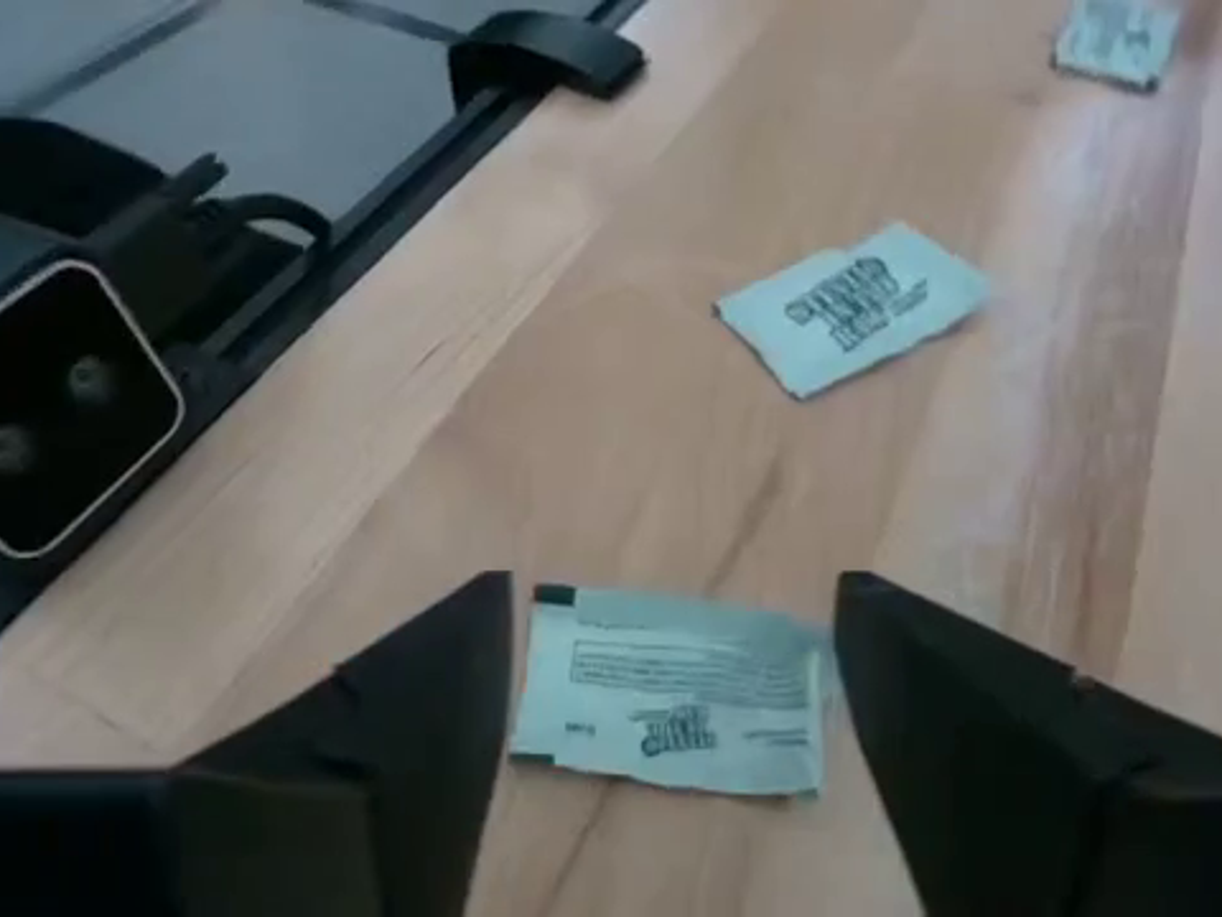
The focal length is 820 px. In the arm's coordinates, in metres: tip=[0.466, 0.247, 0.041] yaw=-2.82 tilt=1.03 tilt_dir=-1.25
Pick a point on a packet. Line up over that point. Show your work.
Packet: pixel (670, 689)
Where the gripper would land: (656, 713)
Offset right in the image ~ 0.003 m
Offset up in the image ~ 0.004 m
Image right, in the arm's axes = (cos(yaw), sin(yaw)) = (cos(-2.82), sin(-2.82)) = (-0.949, -0.316)
Image up, in the arm's axes = (-sin(yaw), cos(yaw)) = (0.316, -0.949)
Move = offset right * image right + offset up * image up = 0.003 * (-0.949, -0.316) + 0.004 * (0.316, -0.949) = (-0.002, -0.005) m
Target = tip + move = (0.466, 0.247) + (-0.002, -0.005) = (0.464, 0.242) m
Length of the move = sqrt((-0.002)**2 + (-0.005)**2) = 0.005 m
Lined up before the move (within 0.02 m)? 0.005 < 0.02, so yes
